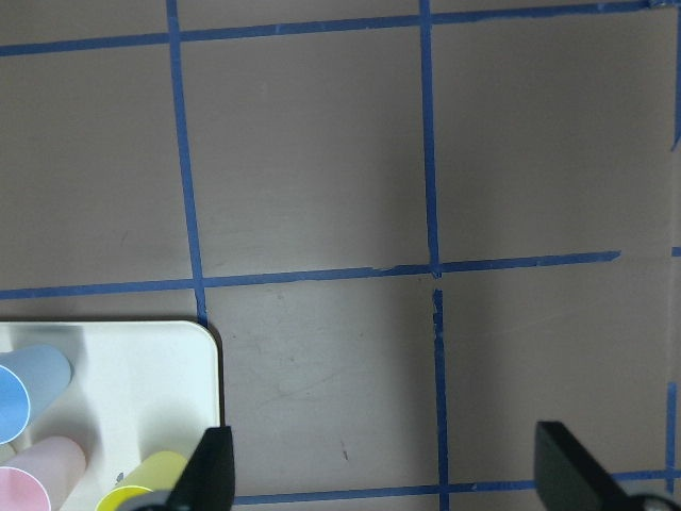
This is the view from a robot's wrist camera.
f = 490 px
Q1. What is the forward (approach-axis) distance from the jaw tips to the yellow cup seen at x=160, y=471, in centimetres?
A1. 29.7 cm more.

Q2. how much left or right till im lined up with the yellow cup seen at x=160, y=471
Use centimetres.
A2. My estimate is 19.2 cm left.

